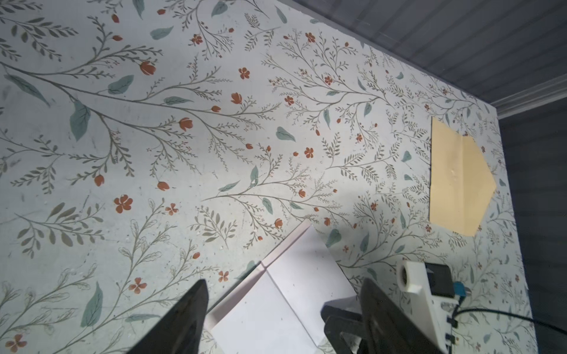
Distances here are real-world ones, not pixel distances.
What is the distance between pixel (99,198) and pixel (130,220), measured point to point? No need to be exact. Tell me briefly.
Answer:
Roughly 3 cm in a straight line.
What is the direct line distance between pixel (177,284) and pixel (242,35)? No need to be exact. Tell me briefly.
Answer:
Roughly 32 cm in a straight line.
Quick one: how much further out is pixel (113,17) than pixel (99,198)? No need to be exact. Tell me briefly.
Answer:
by 3 cm
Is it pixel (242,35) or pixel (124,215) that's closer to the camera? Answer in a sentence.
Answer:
That's pixel (124,215).
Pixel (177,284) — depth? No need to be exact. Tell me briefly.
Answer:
21 cm, roughly.
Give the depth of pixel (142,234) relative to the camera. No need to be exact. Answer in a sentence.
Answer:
I'd say 21 cm.
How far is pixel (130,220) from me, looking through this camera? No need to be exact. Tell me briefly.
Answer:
21 cm or so.
